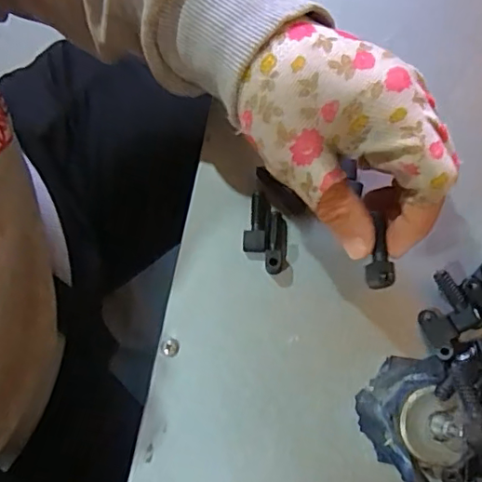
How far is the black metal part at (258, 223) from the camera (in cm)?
31.6
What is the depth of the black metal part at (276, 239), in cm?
31.1
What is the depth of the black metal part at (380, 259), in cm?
25.3
